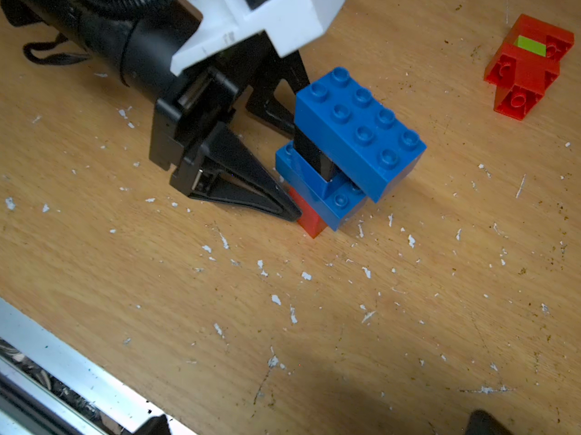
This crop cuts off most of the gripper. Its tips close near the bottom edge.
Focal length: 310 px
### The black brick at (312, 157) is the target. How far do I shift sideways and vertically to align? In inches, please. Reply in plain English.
0.0 in to the left and 2.1 in up, roughly.

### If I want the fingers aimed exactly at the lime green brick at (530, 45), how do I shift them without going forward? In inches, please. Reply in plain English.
I'd say 9.1 in to the right and 5.1 in up.

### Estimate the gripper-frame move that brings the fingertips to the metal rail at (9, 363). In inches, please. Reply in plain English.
The TCP reaches the metal rail at (9, 363) after a tool-frame translation of 8.3 in to the left, 2.8 in down and 3.8 in forward.

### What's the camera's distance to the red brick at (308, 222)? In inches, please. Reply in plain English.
9.5 in or so.

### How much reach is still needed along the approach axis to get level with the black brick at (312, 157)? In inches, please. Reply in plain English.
Still 5.1 in.

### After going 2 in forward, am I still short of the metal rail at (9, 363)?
Yes

